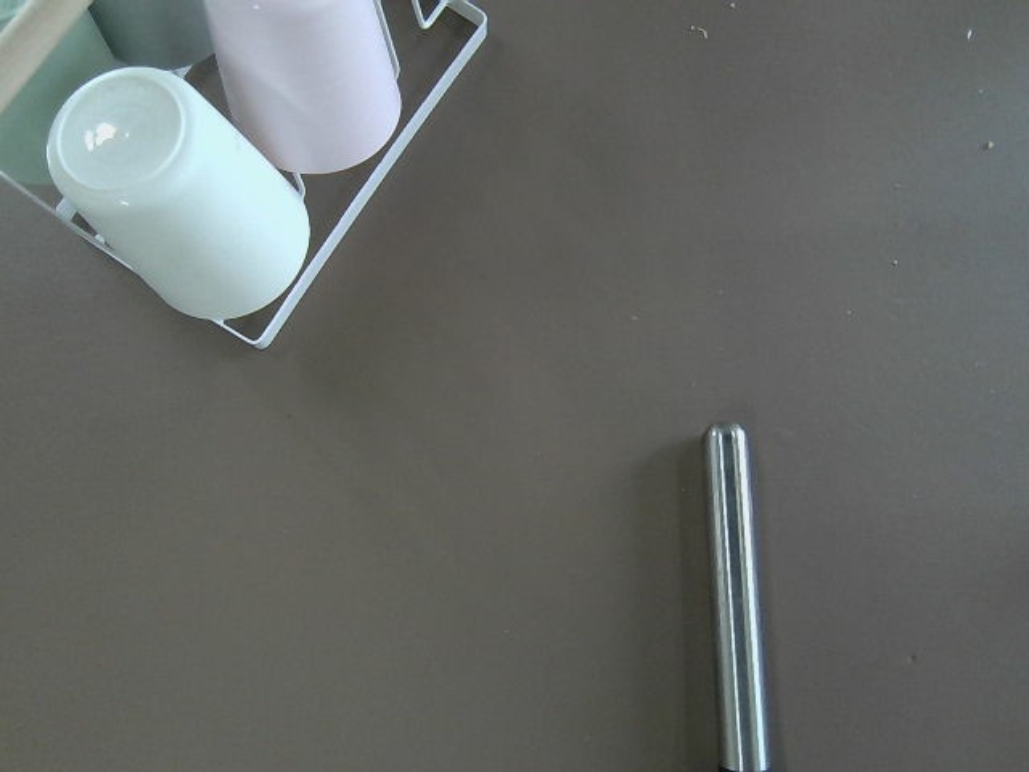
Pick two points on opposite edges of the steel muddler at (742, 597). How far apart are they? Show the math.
Physical size ~ 2.3 cm
Opposite edges: (715, 599), (760, 597)
Apparent size = sqrt((760 - 715)**2 + (599 - 597)**2) = 45 px
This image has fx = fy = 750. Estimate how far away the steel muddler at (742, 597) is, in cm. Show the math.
Depth = focal length * physical size / apparent size = 750 * 2.3 / 45 = 38.3 cm
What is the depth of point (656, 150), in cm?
43.4
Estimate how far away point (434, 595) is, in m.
0.394
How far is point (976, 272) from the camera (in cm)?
43.3
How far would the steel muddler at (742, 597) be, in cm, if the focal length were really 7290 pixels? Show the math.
Depth = focal length * physical size / apparent size = 7290 * 2.3 / 45 = 372.6 cm
